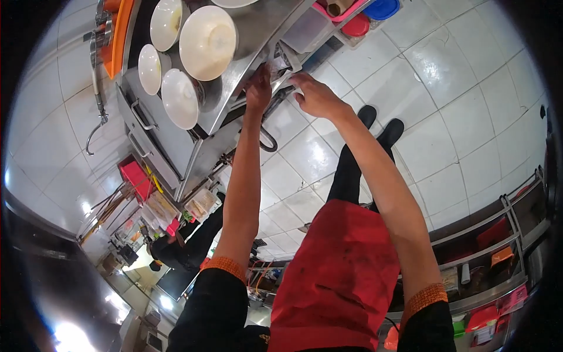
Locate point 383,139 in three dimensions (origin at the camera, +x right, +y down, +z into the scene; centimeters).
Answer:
(56.4, -22.1, 87.8)

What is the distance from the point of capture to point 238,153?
0.394 metres

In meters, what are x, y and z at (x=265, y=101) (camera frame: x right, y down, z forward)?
(-0.042, -0.191, 0.414)

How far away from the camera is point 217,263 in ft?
0.862

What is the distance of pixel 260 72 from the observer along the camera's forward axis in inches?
15.73

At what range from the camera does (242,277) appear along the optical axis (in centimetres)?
26.7

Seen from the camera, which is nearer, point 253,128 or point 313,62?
point 253,128

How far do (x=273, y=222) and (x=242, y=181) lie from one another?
1.840 metres

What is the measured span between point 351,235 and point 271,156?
1116 mm

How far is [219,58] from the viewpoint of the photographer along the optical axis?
293mm

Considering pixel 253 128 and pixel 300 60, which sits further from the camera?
pixel 300 60

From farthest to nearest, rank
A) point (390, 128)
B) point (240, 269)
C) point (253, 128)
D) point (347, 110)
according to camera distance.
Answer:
point (390, 128) → point (253, 128) → point (347, 110) → point (240, 269)

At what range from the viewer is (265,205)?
6.551 feet

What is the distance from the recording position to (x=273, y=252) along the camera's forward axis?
2.710 m

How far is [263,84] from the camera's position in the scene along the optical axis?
1.320 feet

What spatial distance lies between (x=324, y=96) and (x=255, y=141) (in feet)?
0.602

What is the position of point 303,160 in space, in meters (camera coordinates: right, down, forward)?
(0.169, -0.155, 1.430)

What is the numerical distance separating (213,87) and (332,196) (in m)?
0.601

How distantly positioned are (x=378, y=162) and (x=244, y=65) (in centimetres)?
30.7

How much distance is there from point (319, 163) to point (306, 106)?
107.6 cm

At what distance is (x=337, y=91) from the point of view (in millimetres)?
975

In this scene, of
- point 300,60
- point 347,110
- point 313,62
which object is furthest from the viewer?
point 313,62
